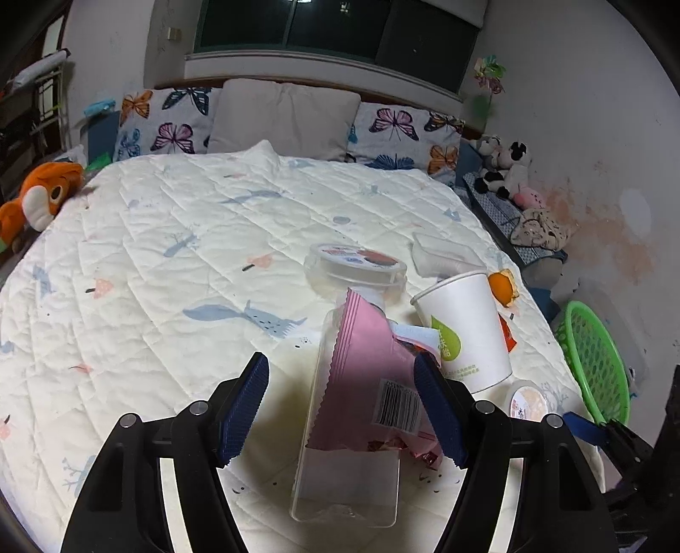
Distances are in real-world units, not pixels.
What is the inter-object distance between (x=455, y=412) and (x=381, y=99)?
4.247 feet

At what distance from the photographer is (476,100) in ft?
4.28

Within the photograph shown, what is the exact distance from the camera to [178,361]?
0.16 meters

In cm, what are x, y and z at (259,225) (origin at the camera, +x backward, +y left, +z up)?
(-28.8, 9.2, 7.4)

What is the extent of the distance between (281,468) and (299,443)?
0.02 meters

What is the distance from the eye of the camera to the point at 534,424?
0.204 ft

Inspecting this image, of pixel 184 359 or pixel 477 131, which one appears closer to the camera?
pixel 184 359

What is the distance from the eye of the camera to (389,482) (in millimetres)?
106

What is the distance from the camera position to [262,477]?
12.5cm

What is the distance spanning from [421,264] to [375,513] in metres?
0.26

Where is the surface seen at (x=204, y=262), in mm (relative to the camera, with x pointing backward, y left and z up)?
(-234, 133, 27)

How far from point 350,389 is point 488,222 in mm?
1277

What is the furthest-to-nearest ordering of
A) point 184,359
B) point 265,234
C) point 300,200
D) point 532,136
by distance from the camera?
point 532,136 → point 300,200 → point 265,234 → point 184,359

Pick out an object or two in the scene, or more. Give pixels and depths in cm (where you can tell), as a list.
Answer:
- white quilted bed (178,255): 23.4 cm
- clear plastic bottle (348,481)

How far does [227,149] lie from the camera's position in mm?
877

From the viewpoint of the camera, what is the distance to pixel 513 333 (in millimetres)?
251

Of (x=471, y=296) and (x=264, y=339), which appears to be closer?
(x=471, y=296)

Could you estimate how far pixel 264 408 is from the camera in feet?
0.52
